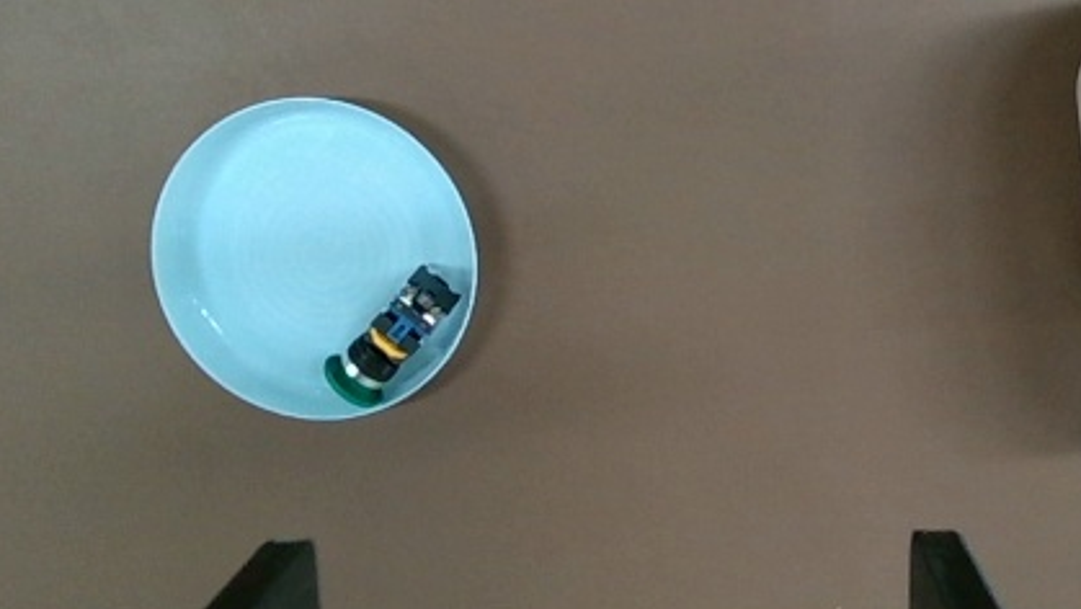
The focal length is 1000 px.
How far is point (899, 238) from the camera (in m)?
0.564
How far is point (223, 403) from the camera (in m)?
0.592
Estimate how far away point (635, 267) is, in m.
0.571
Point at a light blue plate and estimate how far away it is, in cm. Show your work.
Pixel: (300, 212)
Endpoints: (153, 259), (476, 259)
Apparent span = 476 - 153 = 323 px
Actual span ~ 18.6 cm
Depth = focal length * actual span / apparent span = 1000 * 18.6 / 323 = 57.6 cm
